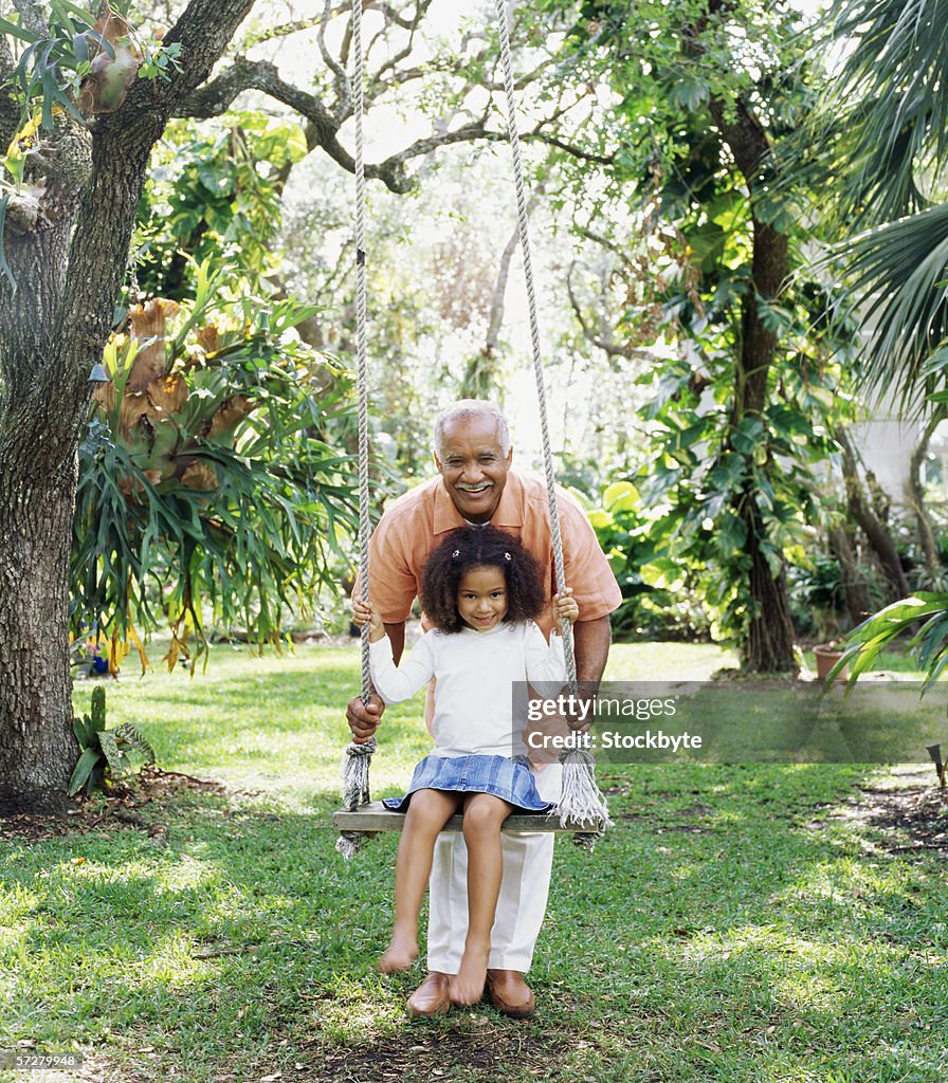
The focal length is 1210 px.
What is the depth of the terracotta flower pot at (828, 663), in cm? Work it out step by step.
Opposite edges: (824, 644), (824, 680)
Real size ≈ 26.0 cm
Size in the image = 680 − 644 = 36 px
Depth = focal length × real size ÷ size in the image = 1210 × 26.0 ÷ 36 = 873.9 cm
